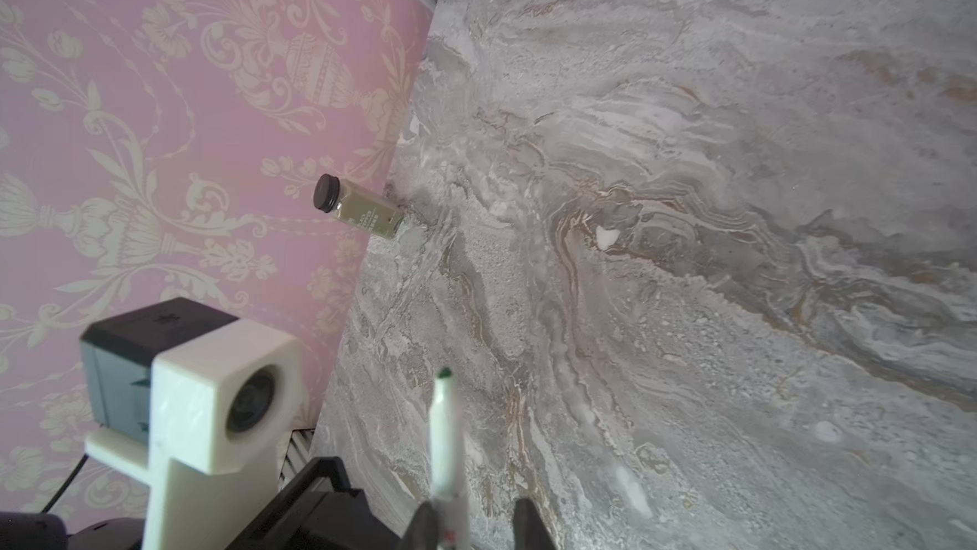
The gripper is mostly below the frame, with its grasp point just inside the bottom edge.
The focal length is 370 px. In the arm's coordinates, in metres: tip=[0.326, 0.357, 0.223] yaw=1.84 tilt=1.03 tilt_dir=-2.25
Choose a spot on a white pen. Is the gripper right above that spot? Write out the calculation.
White pen: pixel (446, 431)
Spot straight below the gripper: (469, 522)
Gap right in the image ≈ 0.004 m
Gap up in the image ≈ 0.021 m
Image right, in the arm's axes = (cos(yaw), sin(yaw)) = (cos(1.84), sin(1.84)) = (-0.266, 0.964)
Image up, in the arm's axes = (-sin(yaw), cos(yaw)) = (-0.964, -0.266)
Move = gap right × image right + gap up × image up = 0.004 × (-0.266, 0.964) + 0.021 × (-0.964, -0.266) = (-0.021, -0.002) m
New position = tip + move = (0.326, 0.357) + (-0.021, -0.002) = (0.305, 0.355) m
Distance to move = √((-0.021)² + (-0.002)²) = 0.021 m
Lined up (within 0.02 m)? 0.021 ≥ 0.02, so no
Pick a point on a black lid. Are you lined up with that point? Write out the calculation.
Black lid: pixel (327, 187)
Spot straight below the gripper: (469, 522)
Gap right in the image ≈ -0.318 m
Gap up in the image ≈ 0.283 m
Image right, in the arm's axes = (cos(yaw), sin(yaw)) = (cos(1.84), sin(1.84)) = (-0.266, 0.964)
Image up, in the arm's axes = (-sin(yaw), cos(yaw)) = (-0.964, -0.266)
Move = gap right × image right + gap up × image up = -0.318 × (-0.266, 0.964) + 0.283 × (-0.964, -0.266) = (-0.188, -0.382) m
New position = tip + move = (0.326, 0.357) + (-0.188, -0.382) = (0.138, -0.025) m
Distance to move = √((-0.188)² + (-0.382)²) = 0.426 m
Lined up (within 0.02 m)? 0.426 ≥ 0.02, so no
